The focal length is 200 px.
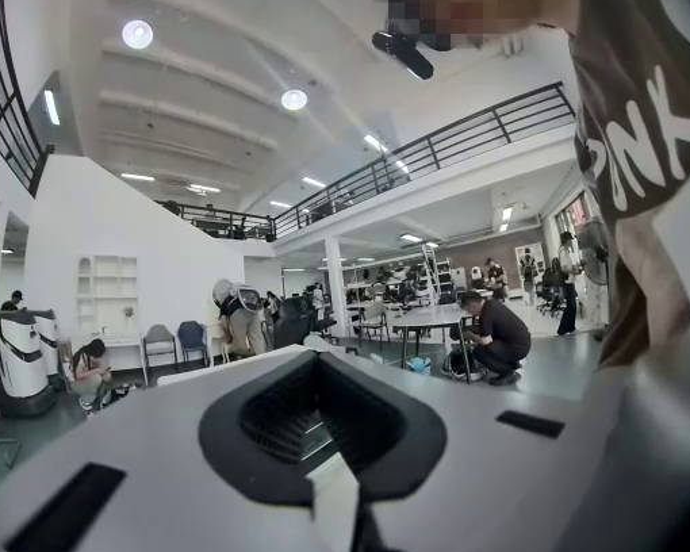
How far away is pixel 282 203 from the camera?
880.3cm

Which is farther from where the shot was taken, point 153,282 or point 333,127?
point 333,127

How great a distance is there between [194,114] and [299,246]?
486.6 cm

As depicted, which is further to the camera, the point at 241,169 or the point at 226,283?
the point at 241,169

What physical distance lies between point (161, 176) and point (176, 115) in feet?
9.72

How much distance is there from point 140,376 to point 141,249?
2.00m

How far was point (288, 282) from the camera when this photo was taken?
8.37m

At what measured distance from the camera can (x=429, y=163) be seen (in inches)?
140.18

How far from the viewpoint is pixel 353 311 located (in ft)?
16.52

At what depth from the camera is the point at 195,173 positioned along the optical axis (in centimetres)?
585.7

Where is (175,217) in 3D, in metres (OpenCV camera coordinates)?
(-3.036, -1.022, 2.815)

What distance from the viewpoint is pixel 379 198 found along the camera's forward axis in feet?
12.38

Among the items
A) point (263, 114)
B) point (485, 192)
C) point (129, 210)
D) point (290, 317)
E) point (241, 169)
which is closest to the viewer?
point (290, 317)

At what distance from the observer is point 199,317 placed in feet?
10.11

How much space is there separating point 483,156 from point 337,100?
13.110ft

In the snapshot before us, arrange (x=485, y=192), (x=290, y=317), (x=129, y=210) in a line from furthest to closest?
(x=485, y=192) > (x=129, y=210) > (x=290, y=317)

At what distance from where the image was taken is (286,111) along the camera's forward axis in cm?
455.5

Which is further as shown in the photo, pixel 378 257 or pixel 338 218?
pixel 378 257

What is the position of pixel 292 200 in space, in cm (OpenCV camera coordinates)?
(-235.3, -347.0, 877.8)

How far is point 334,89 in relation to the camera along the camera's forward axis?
3.93 meters

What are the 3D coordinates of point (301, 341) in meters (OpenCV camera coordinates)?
(-0.355, 0.554, 1.654)

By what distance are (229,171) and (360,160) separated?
5038mm

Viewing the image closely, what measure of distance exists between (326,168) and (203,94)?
4712mm
